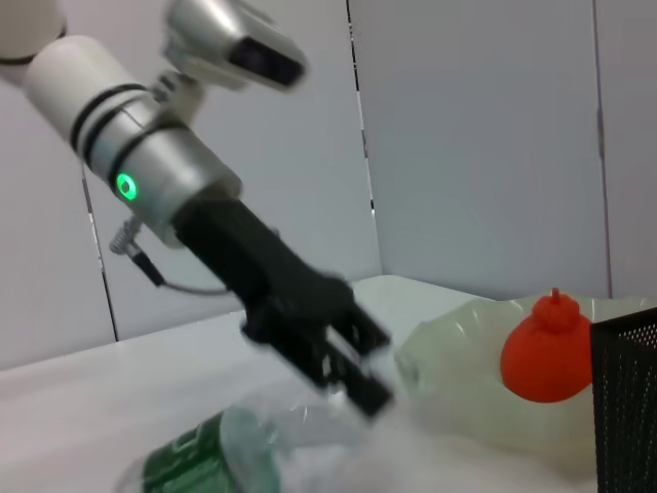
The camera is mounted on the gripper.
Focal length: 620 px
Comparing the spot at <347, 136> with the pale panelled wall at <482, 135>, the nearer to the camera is the pale panelled wall at <482, 135>.
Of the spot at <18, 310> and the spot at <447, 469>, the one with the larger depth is the spot at <18, 310>.
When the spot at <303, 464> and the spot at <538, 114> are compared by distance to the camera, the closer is the spot at <303, 464>.
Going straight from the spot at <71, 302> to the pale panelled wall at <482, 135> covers 53.9 cm.
